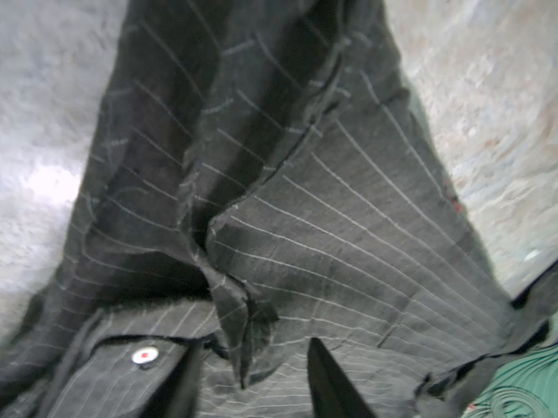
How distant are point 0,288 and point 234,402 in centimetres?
17.5

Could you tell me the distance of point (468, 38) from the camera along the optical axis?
10.7 cm

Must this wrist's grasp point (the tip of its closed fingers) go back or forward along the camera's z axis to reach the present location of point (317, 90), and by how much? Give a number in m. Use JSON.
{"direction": "back", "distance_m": 0.030}

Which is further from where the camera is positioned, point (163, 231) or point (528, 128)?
point (528, 128)

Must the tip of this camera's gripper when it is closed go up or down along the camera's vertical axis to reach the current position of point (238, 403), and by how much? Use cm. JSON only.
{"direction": "down", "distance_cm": 9.9}

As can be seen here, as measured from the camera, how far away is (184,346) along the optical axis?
11.8 cm

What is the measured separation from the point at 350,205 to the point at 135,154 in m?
0.086

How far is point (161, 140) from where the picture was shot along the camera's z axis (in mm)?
72

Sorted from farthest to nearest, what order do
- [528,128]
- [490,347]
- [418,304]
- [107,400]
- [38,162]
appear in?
[490,347], [418,304], [528,128], [107,400], [38,162]

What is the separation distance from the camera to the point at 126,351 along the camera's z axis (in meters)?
0.100

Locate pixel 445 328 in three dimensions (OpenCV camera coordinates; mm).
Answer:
(158, 107, 242)

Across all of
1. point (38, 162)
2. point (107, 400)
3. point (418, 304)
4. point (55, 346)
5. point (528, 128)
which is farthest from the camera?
point (418, 304)

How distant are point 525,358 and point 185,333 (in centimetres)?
92.6

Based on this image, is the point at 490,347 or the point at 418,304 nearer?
the point at 418,304

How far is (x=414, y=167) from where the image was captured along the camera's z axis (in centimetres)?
10.2

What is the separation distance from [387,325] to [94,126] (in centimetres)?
21.4

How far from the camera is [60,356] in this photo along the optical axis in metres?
0.096

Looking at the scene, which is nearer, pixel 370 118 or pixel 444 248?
pixel 370 118

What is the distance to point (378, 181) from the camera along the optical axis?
100 millimetres

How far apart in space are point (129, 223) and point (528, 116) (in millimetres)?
212

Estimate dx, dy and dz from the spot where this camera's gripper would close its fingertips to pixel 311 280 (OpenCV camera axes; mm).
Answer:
(28, -16, 36)

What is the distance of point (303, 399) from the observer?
0.255m

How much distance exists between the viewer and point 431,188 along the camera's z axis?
0.384ft

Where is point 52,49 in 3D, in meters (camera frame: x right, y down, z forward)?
(-0.061, -0.040, 0.057)

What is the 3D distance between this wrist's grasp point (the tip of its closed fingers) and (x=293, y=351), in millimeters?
48

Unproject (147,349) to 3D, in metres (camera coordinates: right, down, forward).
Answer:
(-0.065, 0.065, 0.107)

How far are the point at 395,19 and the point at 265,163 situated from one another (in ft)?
0.234
